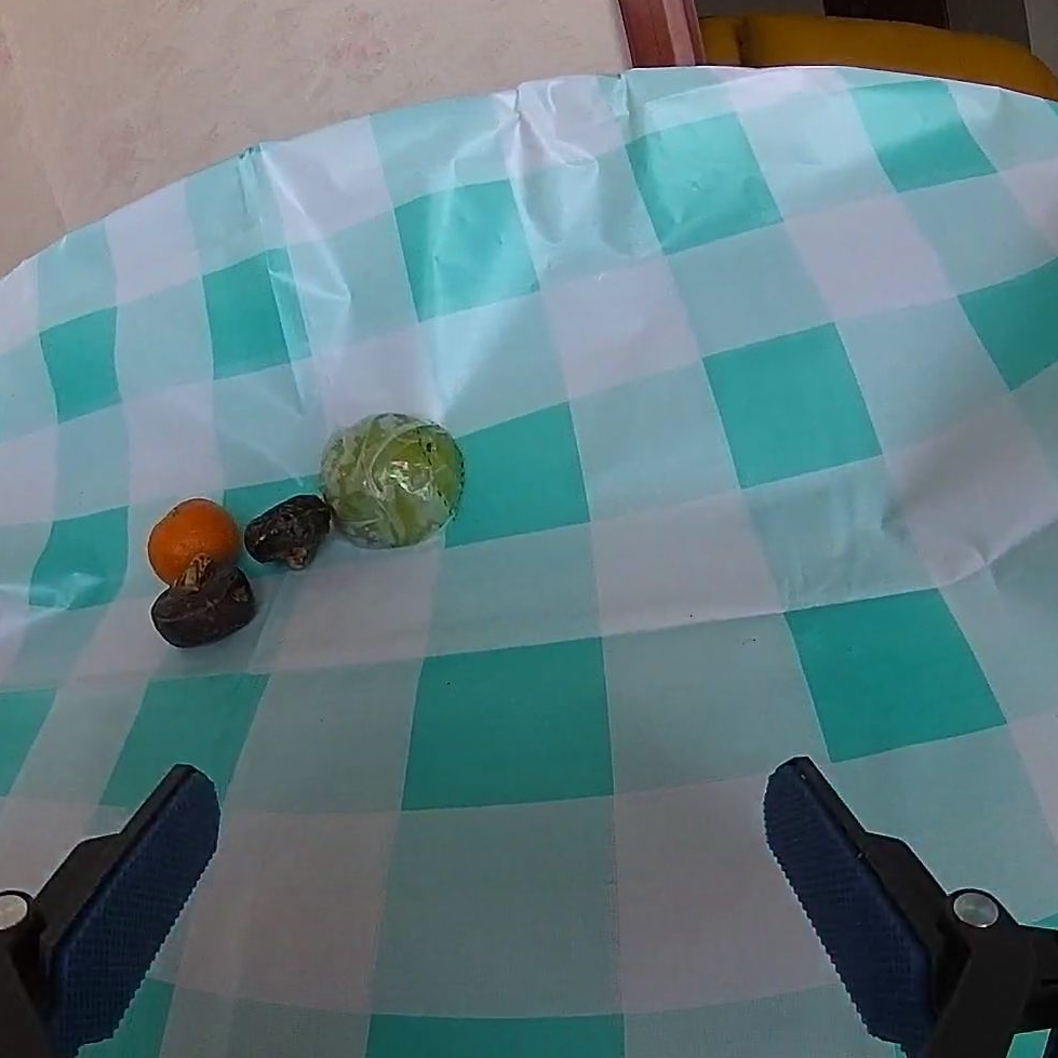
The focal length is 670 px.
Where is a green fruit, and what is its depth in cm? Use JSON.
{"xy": [391, 469], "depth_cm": 25.1}
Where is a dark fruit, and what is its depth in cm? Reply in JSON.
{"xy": [289, 533], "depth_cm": 25.9}
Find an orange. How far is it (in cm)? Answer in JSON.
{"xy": [199, 527], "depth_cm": 26.6}
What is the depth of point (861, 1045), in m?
0.097
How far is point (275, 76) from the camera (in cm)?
54.7
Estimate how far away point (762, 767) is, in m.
0.156
